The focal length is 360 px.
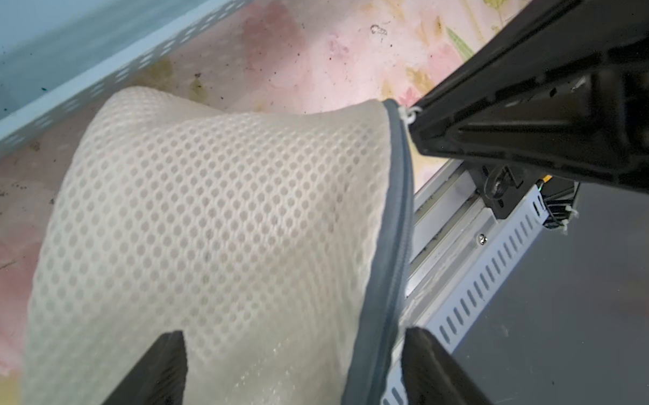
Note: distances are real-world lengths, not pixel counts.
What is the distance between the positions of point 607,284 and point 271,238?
0.523 metres

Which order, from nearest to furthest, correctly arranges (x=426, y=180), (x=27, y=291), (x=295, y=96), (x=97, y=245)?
1. (x=97, y=245)
2. (x=27, y=291)
3. (x=295, y=96)
4. (x=426, y=180)

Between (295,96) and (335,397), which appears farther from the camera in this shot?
(295,96)

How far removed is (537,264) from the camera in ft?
1.396

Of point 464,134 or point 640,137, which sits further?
point 464,134

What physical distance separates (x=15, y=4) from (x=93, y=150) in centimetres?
14.7

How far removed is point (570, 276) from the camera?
454 millimetres

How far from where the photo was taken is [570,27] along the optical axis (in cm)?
10.2

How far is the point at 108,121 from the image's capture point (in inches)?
4.82

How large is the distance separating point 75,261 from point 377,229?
95mm

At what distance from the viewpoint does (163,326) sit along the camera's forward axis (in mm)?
119

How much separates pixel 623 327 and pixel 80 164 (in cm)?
61.6

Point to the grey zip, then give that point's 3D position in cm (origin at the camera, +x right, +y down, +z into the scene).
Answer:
[396,223], at (2.0, 0.5, 11.1)

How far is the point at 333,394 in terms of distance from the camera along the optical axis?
114 millimetres

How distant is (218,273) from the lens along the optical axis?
0.393 ft

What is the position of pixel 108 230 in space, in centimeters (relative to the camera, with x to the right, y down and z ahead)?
(-7.0, 0.8, 11.3)

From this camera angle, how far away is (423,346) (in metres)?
0.096

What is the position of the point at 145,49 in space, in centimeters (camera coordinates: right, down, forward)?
(-7.9, -6.3, 14.7)
